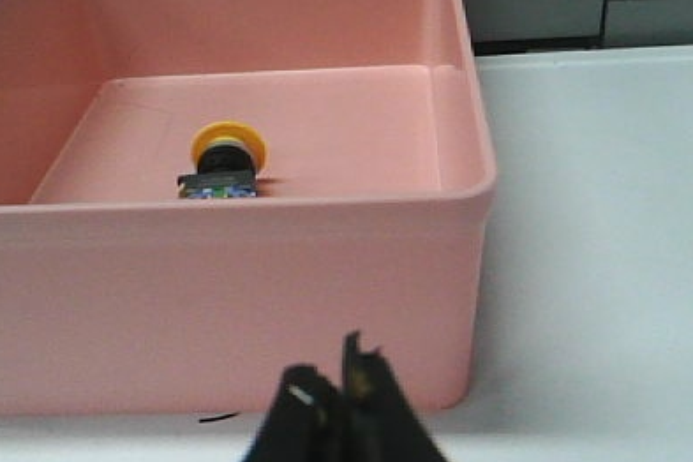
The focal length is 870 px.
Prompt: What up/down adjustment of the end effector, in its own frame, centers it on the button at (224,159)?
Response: down 0.063 meters

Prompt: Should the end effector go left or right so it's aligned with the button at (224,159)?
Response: left

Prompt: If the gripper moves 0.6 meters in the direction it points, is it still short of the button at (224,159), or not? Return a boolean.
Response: false

